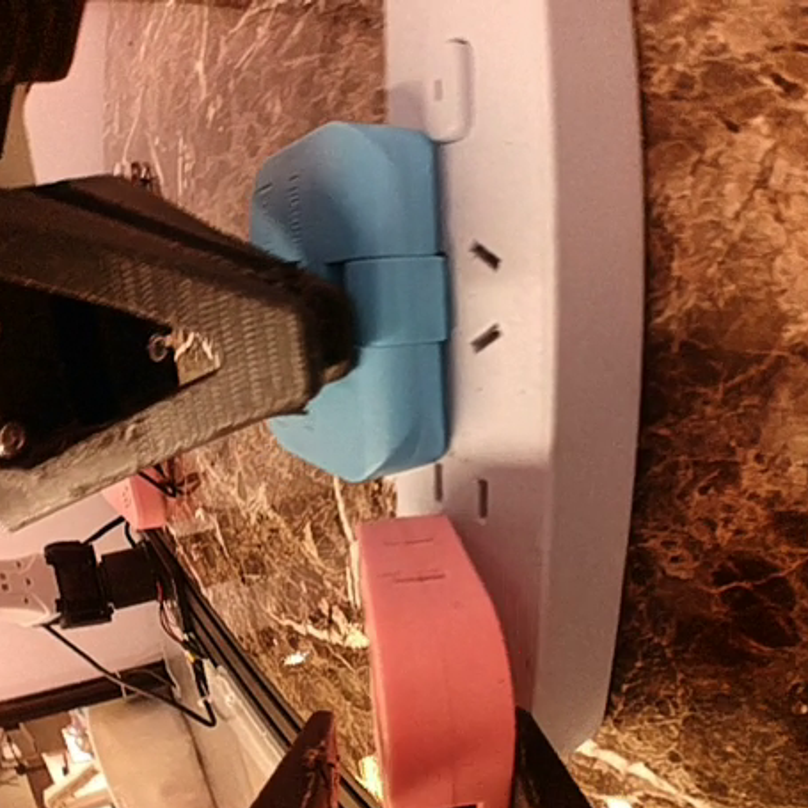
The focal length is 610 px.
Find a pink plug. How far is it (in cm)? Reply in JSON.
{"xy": [434, 675], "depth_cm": 7.6}
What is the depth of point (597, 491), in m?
0.10
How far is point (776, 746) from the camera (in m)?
0.09
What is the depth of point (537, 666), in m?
0.10
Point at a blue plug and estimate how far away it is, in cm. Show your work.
Pixel: (402, 301)
Edges: (338, 122), (368, 478)
Size in pixels = sqrt((368 - 338)^2 + (478 - 122)^2) = 357 px
True size: about 6.3 cm
Distance from the camera = focal length * true size / size in pixels = 610 * 6.3 / 357 = 10.8 cm
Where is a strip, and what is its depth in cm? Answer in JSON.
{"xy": [549, 267], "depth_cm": 8.5}
